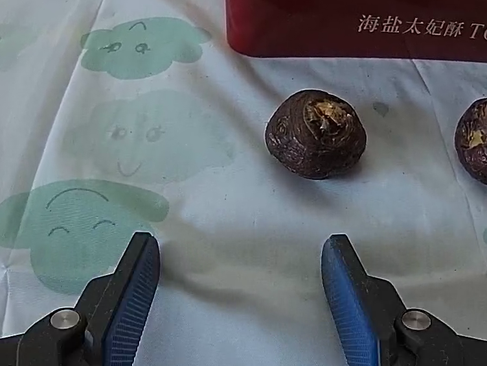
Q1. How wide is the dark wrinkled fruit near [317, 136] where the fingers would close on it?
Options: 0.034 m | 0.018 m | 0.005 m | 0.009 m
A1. 0.034 m

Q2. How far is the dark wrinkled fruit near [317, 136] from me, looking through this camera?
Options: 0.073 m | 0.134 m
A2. 0.134 m

